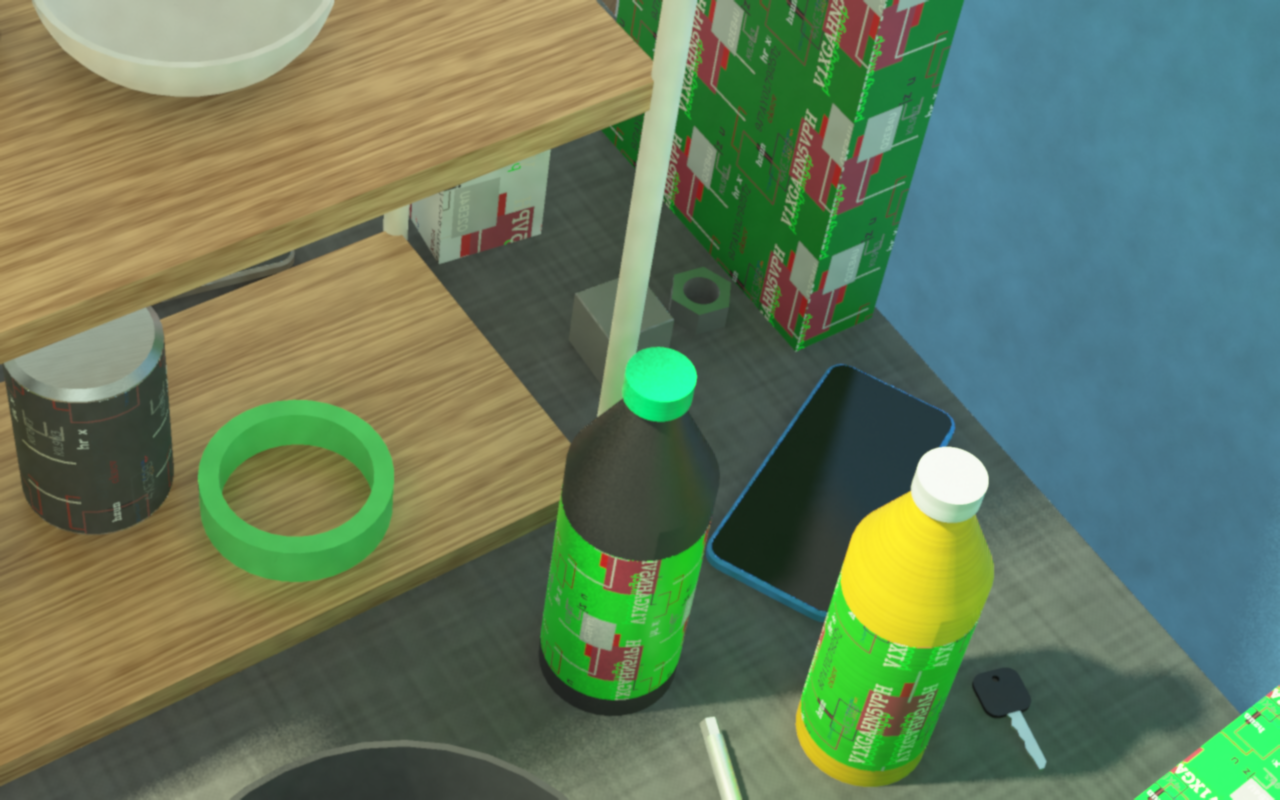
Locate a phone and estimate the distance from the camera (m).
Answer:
[825, 487], 1.168 m

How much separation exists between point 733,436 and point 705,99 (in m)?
0.19

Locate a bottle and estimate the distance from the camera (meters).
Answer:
[898, 625], 0.962 meters

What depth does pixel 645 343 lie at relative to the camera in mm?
1193

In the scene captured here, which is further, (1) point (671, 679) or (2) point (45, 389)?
(1) point (671, 679)

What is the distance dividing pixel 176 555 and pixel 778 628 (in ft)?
0.99

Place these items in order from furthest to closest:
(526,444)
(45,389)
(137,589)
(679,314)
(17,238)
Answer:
(679,314) > (526,444) > (137,589) > (45,389) > (17,238)

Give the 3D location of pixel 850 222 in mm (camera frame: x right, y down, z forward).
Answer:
(111, -94, 1171)

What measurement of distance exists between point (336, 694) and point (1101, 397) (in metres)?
0.66

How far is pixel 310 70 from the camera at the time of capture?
0.91 m

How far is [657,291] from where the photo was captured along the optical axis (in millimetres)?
1256

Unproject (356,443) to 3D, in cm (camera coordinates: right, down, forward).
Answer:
(-14.3, 2.2, 111.7)

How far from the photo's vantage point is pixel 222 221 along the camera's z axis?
0.85m

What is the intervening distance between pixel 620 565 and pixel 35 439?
0.28 meters

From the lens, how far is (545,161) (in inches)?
48.32

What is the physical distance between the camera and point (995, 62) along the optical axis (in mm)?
1482

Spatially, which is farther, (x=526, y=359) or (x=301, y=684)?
(x=526, y=359)

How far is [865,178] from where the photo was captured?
3.767 feet

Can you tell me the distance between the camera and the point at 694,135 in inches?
48.90
